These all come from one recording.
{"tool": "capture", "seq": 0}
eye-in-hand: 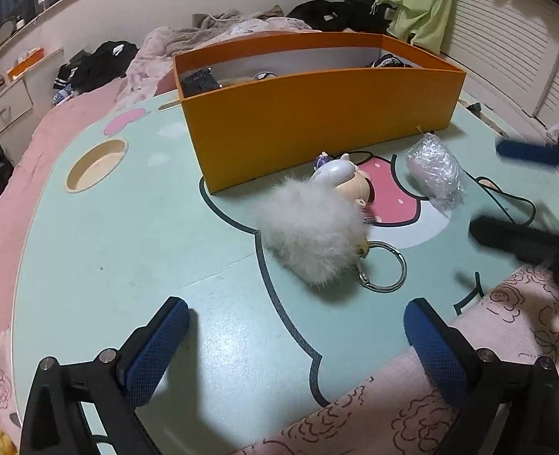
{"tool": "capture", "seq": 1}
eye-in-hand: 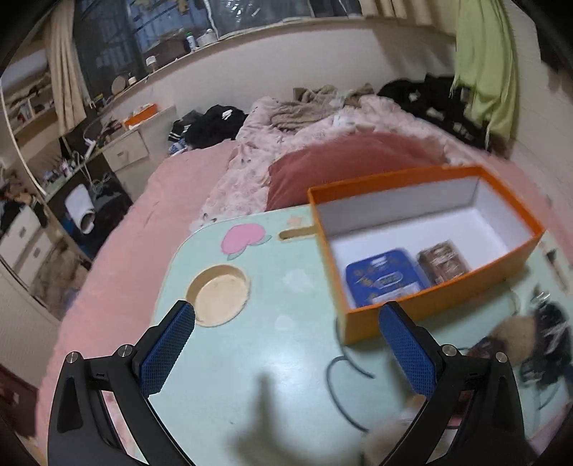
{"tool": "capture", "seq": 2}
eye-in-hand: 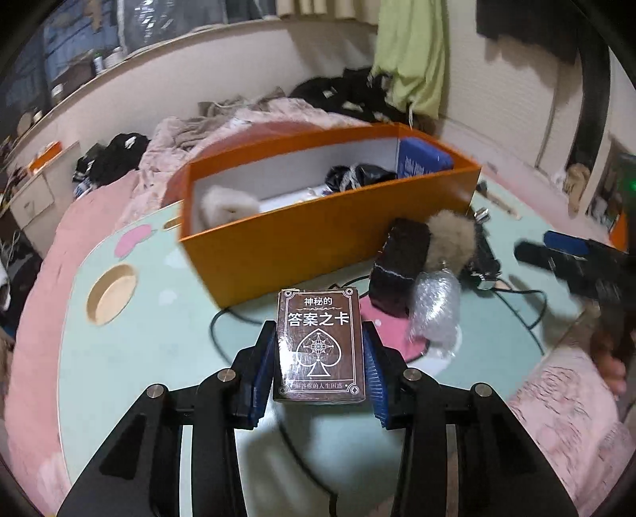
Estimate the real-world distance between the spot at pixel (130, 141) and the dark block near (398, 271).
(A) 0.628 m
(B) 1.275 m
B
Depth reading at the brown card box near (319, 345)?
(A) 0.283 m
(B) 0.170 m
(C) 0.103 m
C
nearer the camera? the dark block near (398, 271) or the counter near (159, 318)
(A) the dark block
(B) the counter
A
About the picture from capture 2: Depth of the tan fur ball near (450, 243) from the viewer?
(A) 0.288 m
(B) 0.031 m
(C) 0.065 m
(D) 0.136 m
D
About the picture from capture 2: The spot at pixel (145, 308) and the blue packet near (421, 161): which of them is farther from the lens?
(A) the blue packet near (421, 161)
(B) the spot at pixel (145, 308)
A
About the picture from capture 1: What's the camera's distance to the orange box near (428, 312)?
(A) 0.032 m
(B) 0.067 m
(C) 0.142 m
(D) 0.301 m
C
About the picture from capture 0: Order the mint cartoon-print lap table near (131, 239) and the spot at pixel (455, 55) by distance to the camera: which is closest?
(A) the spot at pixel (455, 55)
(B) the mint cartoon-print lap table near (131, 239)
B
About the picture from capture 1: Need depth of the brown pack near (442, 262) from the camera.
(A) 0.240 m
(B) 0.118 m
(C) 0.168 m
C
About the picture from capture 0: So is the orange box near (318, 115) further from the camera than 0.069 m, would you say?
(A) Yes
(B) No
A
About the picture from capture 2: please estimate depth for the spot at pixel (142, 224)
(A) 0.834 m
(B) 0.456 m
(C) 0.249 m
C
